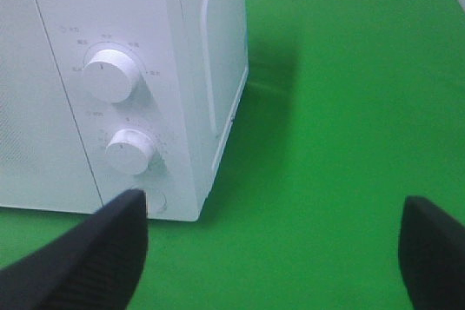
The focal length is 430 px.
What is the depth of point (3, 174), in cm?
40.2
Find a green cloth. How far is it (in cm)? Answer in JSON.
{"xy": [377, 102], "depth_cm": 59.5}
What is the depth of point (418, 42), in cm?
72.9
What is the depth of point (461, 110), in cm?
58.2
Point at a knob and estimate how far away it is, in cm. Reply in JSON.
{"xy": [110, 74], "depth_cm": 31.0}
